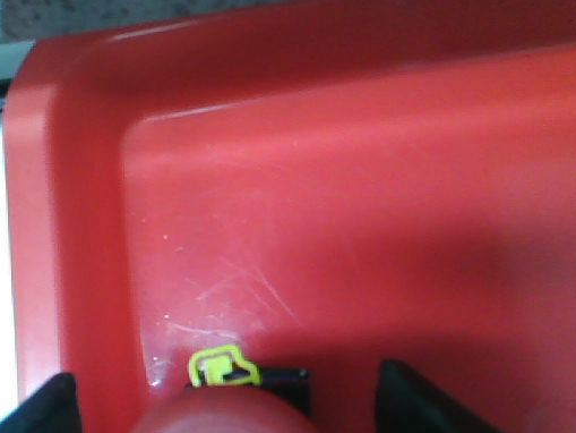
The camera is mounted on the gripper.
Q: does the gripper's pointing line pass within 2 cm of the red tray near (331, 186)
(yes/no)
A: No
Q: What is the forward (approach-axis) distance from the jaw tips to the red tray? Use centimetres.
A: 7.0
